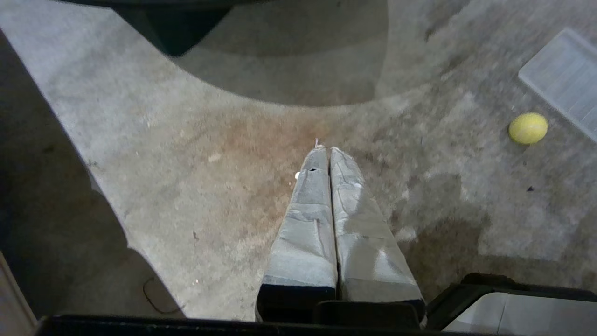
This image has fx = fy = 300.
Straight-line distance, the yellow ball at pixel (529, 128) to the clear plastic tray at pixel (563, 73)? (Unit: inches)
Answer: Just about 8.5 inches.
